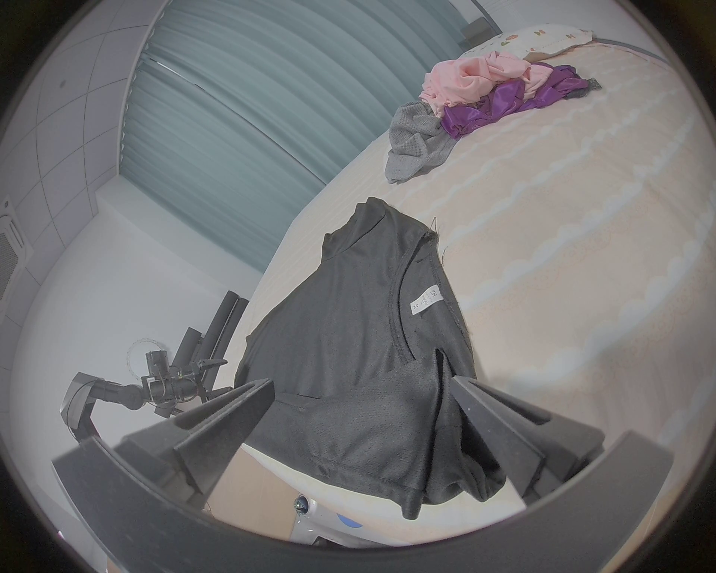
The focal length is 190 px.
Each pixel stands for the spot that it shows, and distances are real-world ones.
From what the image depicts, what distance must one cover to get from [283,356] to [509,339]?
0.336m

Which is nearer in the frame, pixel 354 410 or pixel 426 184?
pixel 354 410

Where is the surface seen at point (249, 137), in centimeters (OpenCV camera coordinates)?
(-93.0, -128.3, 126.5)

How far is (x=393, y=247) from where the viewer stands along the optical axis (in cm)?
25.0

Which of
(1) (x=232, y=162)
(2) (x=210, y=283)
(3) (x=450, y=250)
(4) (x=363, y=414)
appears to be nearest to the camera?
(4) (x=363, y=414)

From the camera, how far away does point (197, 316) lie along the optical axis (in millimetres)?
1915

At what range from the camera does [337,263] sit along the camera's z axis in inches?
14.05

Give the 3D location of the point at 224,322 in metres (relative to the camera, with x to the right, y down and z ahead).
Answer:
(-1.573, 0.427, 1.995)

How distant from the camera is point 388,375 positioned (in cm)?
15.4

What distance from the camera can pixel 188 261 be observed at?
192.8cm

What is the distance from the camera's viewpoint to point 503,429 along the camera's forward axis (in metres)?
0.046

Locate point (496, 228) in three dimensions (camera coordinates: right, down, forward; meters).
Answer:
(0.135, -0.056, 0.158)

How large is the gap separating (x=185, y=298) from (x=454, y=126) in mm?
2786

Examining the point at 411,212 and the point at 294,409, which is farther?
the point at 411,212

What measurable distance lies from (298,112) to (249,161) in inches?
25.77

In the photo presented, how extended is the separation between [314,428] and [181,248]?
9.319 ft

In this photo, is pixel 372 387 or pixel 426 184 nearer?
pixel 372 387

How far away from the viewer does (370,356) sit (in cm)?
18.5

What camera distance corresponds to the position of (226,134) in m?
1.222

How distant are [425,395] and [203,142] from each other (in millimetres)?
2374

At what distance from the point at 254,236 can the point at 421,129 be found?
232.8cm

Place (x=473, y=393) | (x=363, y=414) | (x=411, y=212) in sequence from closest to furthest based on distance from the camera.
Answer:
(x=473, y=393), (x=363, y=414), (x=411, y=212)

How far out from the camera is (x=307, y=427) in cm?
18.9
